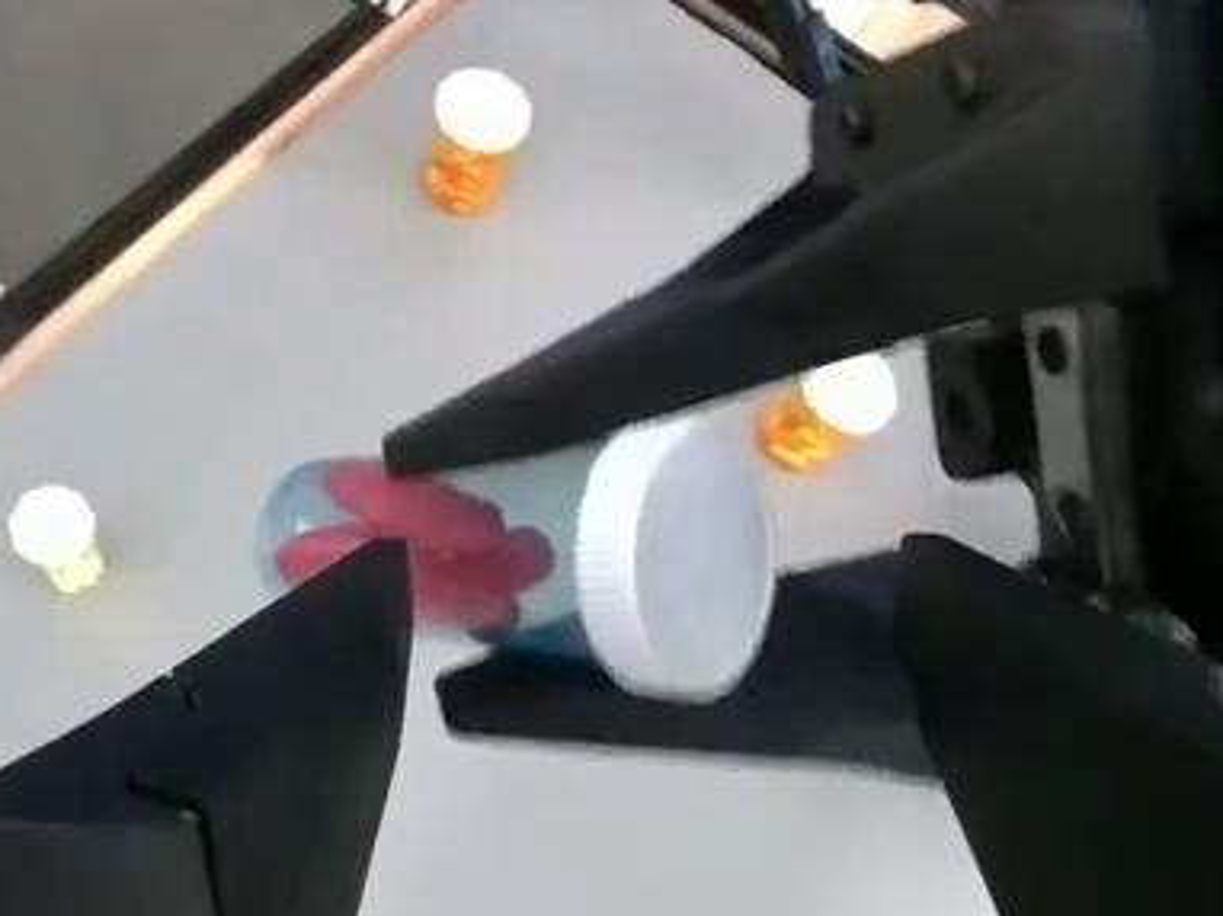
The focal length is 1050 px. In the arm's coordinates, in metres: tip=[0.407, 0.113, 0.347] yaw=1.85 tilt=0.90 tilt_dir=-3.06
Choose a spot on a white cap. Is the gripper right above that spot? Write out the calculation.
White cap: at (673, 555)
Going straight down, the gripper lands at: (675, 594)
Gap right in the image ≈ -0.003 m
Gap up in the image ≈ 0.000 m
Image right, in the arm's axes = (cos(yaw), sin(yaw)) = (cos(1.85), sin(1.85)) = (-0.276, 0.961)
Image up, in the arm's axes = (-sin(yaw), cos(yaw)) = (-0.961, -0.276)
Move = gap right · image right + gap up · image up = -0.003 · (-0.276, 0.961) + 0.000 · (-0.961, -0.276) = (0.001, -0.003) m
Goal = tip + move = (0.407, 0.113) + (0.001, -0.003) = (0.408, 0.110) m
Length of the move = √(0.001² + (-0.003)²) = 0.003 m
Lined up (within 0.02 m)? 0.003 < 0.02, so yes
